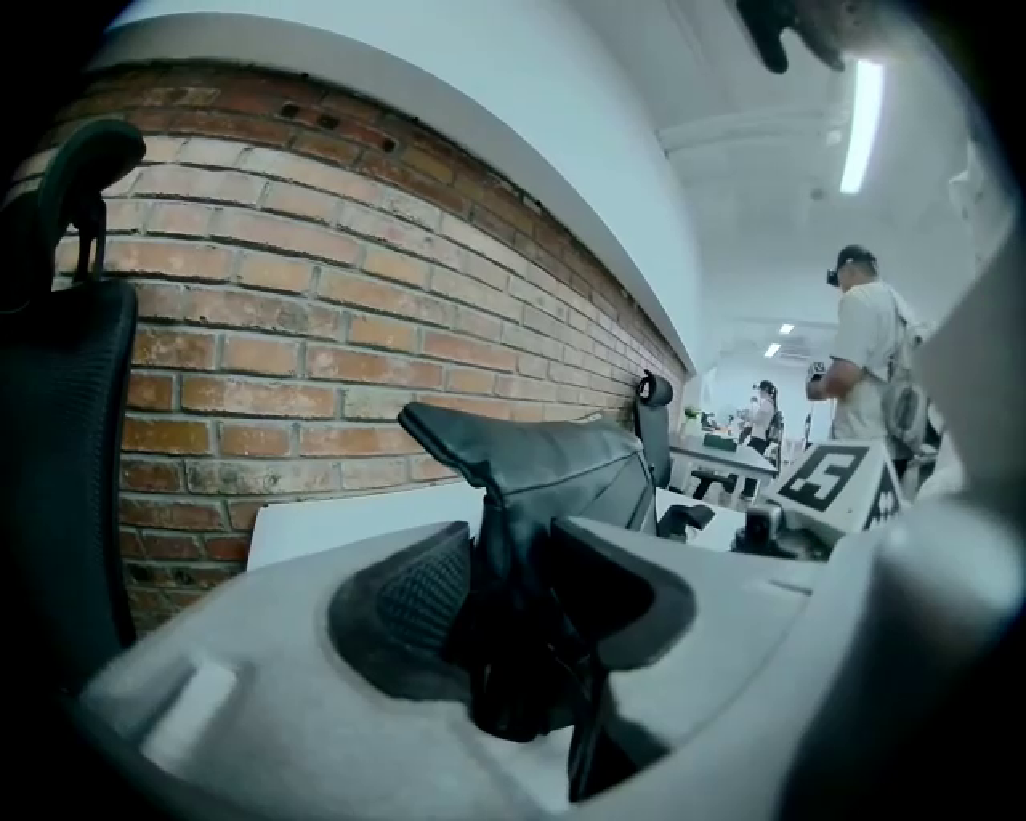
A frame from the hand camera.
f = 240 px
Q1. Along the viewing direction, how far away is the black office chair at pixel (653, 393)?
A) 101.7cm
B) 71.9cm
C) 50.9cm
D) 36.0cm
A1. A

